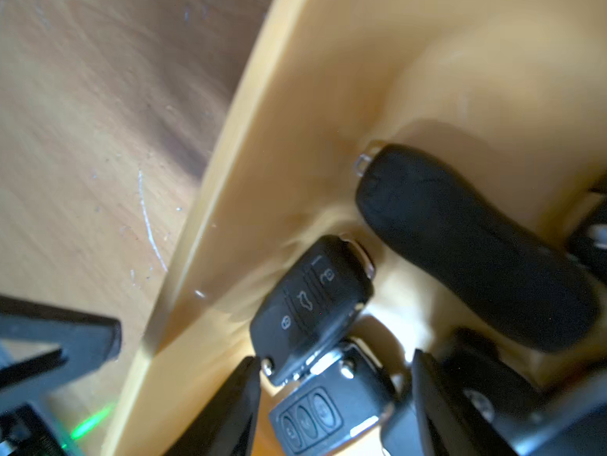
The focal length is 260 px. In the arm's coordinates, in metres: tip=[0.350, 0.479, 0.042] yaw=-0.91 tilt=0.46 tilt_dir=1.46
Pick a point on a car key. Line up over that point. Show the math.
Car key: pixel (310, 304)
Where the gripper would land: (341, 349)
Error right in the image ≈ -0.011 m
Error up in the image ≈ 0.019 m
Image right, in the arm's axes = (cos(yaw), sin(yaw)) = (cos(-0.91), sin(-0.91)) = (0.614, -0.790)
Image up, in the arm's axes = (-sin(yaw), cos(yaw)) = (0.790, 0.614)
Move = error right × image right + error up × image up = -0.011 × (0.614, -0.790) + 0.019 × (0.790, 0.614) = (0.008, 0.020) m
Target = tip + move = (0.350, 0.479) + (0.008, 0.020) = (0.358, 0.499) m
Length of the move = √(0.008² + 0.020²) = 0.022 m
Lined up to begin with (within 0.02 m)? 0.022 ≥ 0.02, so no
